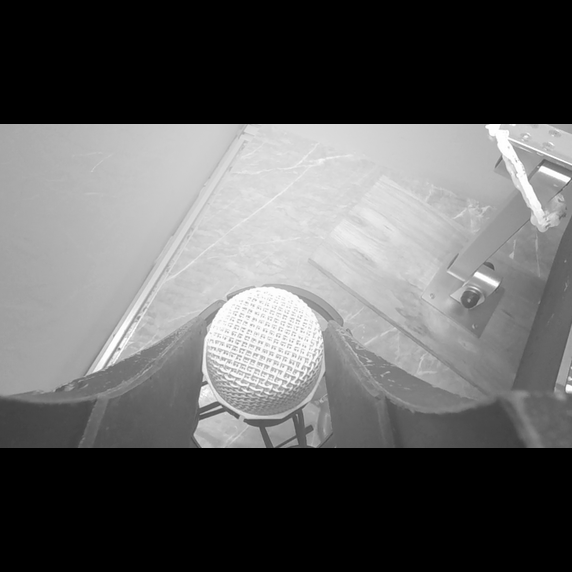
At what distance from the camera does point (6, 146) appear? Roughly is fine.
Around 25 cm.
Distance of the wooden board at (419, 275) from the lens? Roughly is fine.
Around 53 cm.
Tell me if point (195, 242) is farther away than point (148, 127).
Yes.
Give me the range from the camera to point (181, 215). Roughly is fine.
Around 57 cm.
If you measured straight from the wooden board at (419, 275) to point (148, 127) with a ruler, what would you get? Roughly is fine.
Around 43 cm.
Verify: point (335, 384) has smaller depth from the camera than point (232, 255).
Yes.
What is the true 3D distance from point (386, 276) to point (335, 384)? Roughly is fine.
Around 44 cm.
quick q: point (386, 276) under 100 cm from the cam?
Yes.
